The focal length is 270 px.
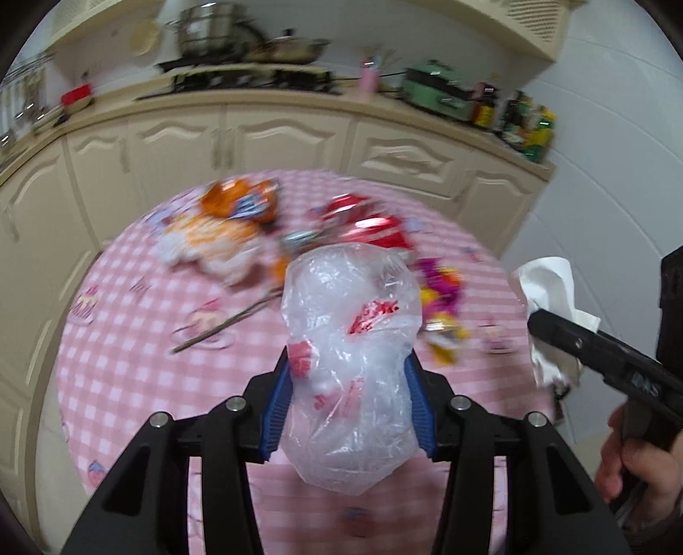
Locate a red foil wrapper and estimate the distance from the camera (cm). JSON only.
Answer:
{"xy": [366, 223], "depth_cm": 25.9}

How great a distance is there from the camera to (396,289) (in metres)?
0.140

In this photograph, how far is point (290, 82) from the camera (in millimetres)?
800

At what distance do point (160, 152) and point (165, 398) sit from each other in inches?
35.36

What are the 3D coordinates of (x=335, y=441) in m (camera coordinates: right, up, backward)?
(-0.003, -0.068, -0.096)

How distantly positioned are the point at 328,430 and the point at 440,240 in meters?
0.336

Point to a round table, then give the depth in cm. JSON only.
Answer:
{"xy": [126, 341], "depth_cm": 18.3}

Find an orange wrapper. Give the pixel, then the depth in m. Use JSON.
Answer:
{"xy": [240, 202], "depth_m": 0.312}

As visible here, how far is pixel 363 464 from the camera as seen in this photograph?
0.092 metres

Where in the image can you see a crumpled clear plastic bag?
[348,377]

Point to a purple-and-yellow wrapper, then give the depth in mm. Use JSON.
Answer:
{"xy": [439, 293], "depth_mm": 260}

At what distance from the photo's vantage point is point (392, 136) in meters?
0.744

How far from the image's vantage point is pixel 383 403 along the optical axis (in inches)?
4.02

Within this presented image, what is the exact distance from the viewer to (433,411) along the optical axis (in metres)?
0.076

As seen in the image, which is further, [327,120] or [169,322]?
[327,120]

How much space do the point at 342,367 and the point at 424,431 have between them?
0.043 metres

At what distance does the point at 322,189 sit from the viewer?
41.0cm

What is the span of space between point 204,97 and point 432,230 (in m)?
0.758

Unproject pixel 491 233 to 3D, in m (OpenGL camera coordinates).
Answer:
(0.652, 0.196, -1.034)

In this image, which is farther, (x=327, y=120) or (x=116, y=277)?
(x=327, y=120)

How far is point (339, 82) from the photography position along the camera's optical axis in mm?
995

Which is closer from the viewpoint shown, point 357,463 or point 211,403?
point 357,463
